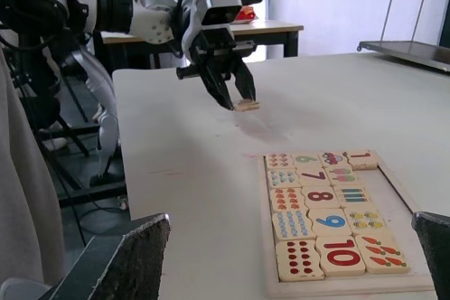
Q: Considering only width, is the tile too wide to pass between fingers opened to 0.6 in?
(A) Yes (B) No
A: A
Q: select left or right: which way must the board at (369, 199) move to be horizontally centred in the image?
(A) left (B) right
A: A
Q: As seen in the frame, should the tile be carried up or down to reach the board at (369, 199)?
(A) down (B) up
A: B
